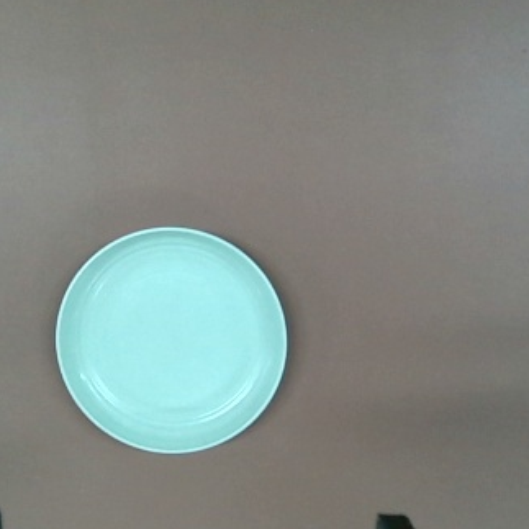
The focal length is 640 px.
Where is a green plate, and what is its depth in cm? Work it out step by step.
Location: (172, 341)
Endpoints: (56, 341), (289, 341)
Size in pixels = 289 - 56 = 233 px
True size: about 20.1 cm
Distance from the camera = focal length * true size / size in pixels = 640 * 20.1 / 233 = 55.2 cm
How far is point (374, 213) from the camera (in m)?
0.55
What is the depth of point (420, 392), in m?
0.58
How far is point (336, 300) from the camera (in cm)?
56.5
